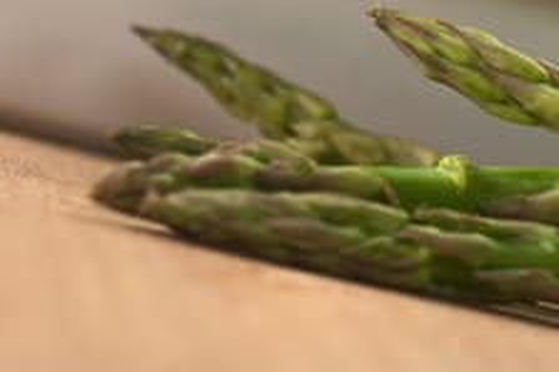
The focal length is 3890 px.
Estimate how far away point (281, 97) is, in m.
0.653
